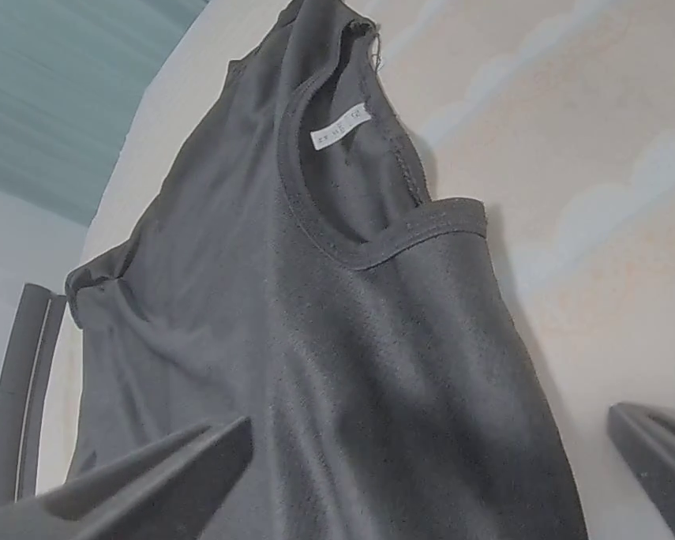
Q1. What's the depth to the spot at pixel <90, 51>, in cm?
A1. 149.1 cm, roughly.

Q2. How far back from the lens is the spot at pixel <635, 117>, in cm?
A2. Close to 9.3 cm.

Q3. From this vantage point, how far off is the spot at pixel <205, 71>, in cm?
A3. It's about 57.7 cm away.

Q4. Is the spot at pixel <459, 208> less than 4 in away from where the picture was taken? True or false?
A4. False

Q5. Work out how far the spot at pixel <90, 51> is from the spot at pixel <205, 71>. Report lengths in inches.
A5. Roughly 54.9 in.

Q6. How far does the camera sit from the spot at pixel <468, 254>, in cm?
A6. About 11.8 cm from the camera.

